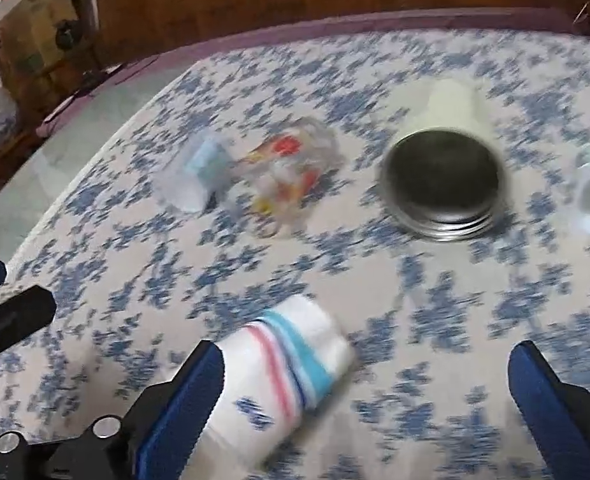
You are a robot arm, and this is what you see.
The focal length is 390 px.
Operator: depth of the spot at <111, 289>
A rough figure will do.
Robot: ~345 millimeters.
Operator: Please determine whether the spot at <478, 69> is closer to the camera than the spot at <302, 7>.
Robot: Yep.
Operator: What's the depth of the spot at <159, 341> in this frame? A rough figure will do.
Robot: ~285 millimeters.
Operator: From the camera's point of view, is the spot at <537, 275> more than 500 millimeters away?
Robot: Nope.
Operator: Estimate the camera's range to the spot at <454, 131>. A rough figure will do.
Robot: ~216 millimeters.
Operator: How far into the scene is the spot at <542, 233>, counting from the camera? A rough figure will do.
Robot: ~247 millimeters.
